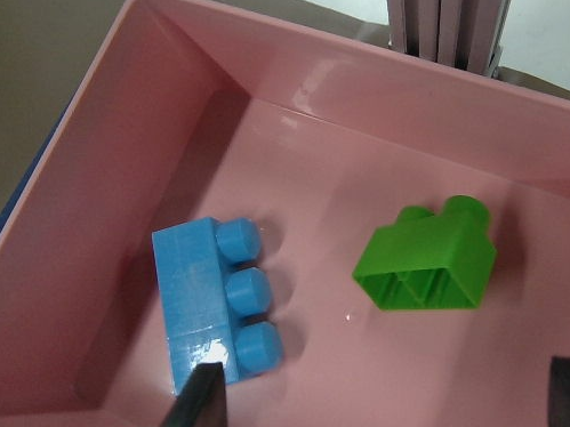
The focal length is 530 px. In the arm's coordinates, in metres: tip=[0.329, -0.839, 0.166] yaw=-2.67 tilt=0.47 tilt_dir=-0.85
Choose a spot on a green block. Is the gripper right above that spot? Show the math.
Green block: at (427, 260)
Where the gripper would land: (402, 370)
Error right in the picture ≈ 0.017 m
Error up in the picture ≈ 0.052 m
Picture right, in the arm's axes = (cos(yaw), sin(yaw)) = (cos(-2.67), sin(-2.67)) = (-0.891, -0.454)
Picture up, in the arm's axes = (-sin(yaw), cos(yaw)) = (0.454, -0.891)
Move = error right × picture right + error up × picture up = 0.017 × (-0.891, -0.454) + 0.052 × (0.454, -0.891) = (0.008, -0.054) m
Target = tip + move = (0.329, -0.839) + (0.008, -0.054) = (0.337, -0.893) m
Length of the move = √(0.008² + (-0.054)²) = 0.055 m
Lined up (within 0.02 m)? 0.055 ≥ 0.02, so no
